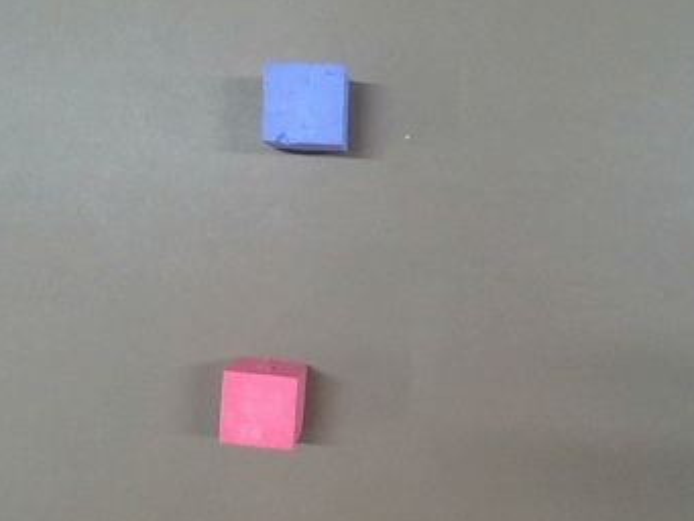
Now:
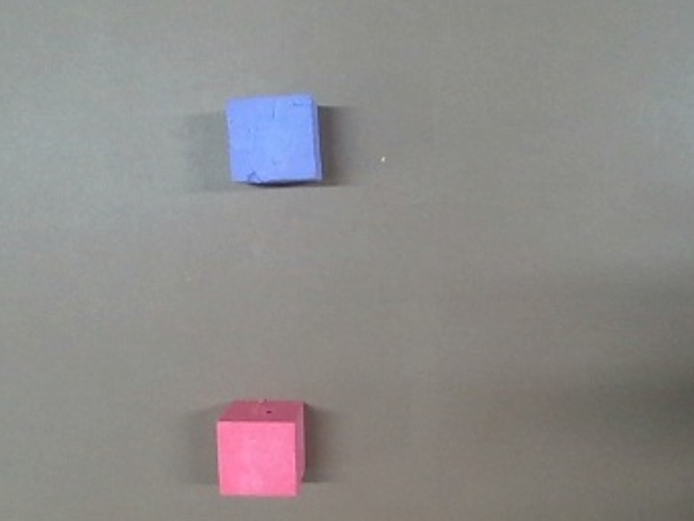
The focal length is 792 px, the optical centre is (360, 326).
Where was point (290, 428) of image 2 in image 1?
[293, 384]
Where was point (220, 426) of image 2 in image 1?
[226, 375]
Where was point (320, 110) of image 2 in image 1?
[352, 84]
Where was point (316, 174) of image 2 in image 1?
[343, 143]
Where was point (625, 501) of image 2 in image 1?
[609, 491]
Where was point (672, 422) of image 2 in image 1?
[661, 418]
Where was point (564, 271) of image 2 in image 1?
[570, 262]
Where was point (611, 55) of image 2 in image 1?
[633, 60]
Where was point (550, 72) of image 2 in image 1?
[574, 69]
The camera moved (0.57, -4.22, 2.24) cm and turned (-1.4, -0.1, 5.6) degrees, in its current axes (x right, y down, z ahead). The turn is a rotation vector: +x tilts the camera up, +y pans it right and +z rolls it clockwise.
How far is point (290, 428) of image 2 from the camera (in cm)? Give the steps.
In image 1: (293, 384)
Lens distortion: small
Without the rotation = (293, 384) rotated by (1.4, 0.1, -5.6) degrees = (300, 371)
Disparity in y = 371 - 428 = -57 px
Pixels from centre = 371 - 326 = 45 px
Depth = (focal length × move down - pixels from centre × move ahead) / disparity = (792 × (-4.22) - 45 × 2.24) / (-57) = (-3342.24 - 100.8) / (-57) = -3443.04 / (-57) = 60.4 cm
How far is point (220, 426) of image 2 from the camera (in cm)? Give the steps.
In image 1: (226, 375)
Lens distortion: small
Without the rotation = (226, 375) rotated by (1.4, 0.1, -5.6) degrees = (232, 368)
Disparity in y = 368 - 426 = -58 px
Pixels from centre = 368 - 326 = 42 px
Depth = (focal length × move down - pixels from centre × move ahead) / disparity = (792 × (-4.22) - 42 × 2.24) / (-58) = (-3342.24 - 94.08) / (-58) = -3436.32 / (-58) = 59.2 cm
